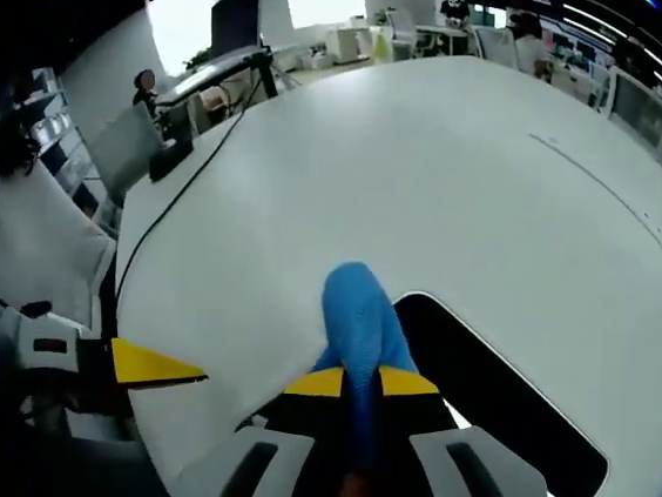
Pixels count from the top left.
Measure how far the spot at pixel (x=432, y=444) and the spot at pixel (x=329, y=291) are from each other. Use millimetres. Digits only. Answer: 97
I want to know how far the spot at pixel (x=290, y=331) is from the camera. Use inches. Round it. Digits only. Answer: 6
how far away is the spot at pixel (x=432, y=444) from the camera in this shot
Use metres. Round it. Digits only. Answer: 0.05
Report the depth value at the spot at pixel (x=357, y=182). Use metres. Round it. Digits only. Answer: 0.23
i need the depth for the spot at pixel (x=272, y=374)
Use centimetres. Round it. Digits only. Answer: 14
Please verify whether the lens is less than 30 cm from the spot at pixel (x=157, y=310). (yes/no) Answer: Yes.
